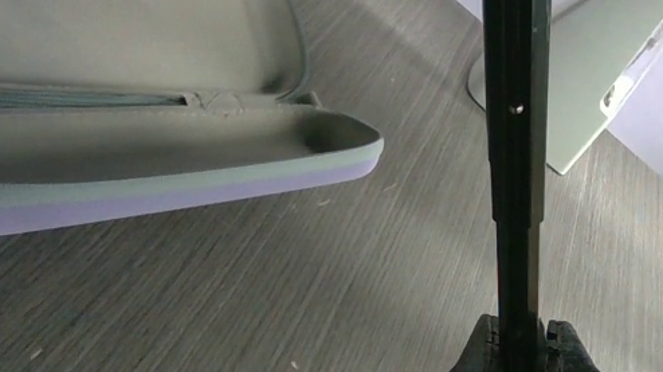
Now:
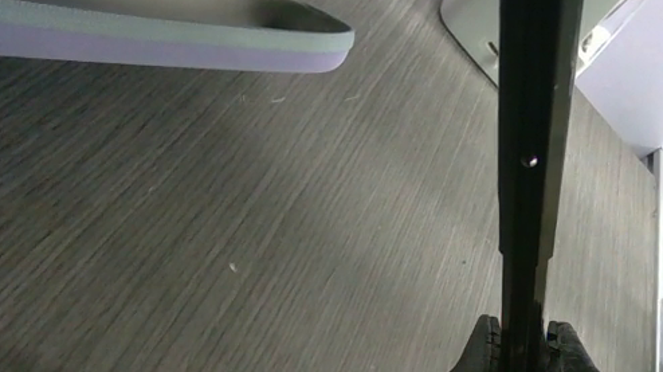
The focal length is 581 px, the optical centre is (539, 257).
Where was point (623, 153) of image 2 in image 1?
[661, 189]
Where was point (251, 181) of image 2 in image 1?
[305, 283]
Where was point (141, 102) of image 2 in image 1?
[208, 228]
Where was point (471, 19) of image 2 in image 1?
hidden
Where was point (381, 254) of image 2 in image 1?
[427, 331]
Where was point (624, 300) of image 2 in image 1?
out of view
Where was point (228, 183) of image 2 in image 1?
[286, 287]
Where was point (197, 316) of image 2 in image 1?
out of view
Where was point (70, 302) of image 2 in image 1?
out of view
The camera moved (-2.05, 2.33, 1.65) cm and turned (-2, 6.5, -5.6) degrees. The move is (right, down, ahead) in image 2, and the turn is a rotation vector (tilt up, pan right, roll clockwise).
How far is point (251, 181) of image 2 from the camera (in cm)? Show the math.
Same point in image 1: (305, 283)
Lens distortion: small
Corrected for the turn = (305, 283) rotated by (2, -6.5, 5.6) degrees = (224, 236)
Shift in y = 236 - 181 = 55 px
Pixels from centre = 236 - 257 = -21 px
Depth = (focal length · move down - pixels from centre · move ahead) / shift = (581 · 2.33 - (-21) · 1.65) / 55 = (1353.73 - (-34.65)) / 55 = 1388.38 / 55 = 25.2 cm
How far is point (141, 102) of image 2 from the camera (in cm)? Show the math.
Same point in image 1: (208, 228)
Lens distortion: small
Corrected for the turn = (208, 228) rotated by (2, -6.5, 5.6) degrees = (119, 166)
Shift in y = 166 - 102 = 64 px
Pixels from centre = 166 - 257 = -91 px
Depth = (focal length · move down - pixels from centre · move ahead) / shift = (581 · 2.33 - (-91) · 1.65) / 64 = (1353.73 - (-150.15)) / 64 = 1503.88 / 64 = 23.5 cm
